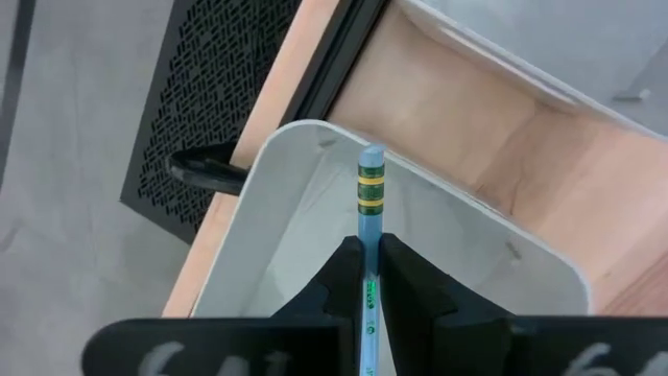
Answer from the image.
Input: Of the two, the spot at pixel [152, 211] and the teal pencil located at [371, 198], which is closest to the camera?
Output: The teal pencil located at [371, 198] is nearer.
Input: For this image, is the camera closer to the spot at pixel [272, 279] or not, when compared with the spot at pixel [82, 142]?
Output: Yes.
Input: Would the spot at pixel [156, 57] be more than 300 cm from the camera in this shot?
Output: No.
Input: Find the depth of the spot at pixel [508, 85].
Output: 17.9 cm or so.
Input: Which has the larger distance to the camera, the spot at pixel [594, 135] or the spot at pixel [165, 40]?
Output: The spot at pixel [165, 40] is the farther one.
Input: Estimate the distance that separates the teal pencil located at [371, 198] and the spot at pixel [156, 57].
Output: About 132.0 cm.
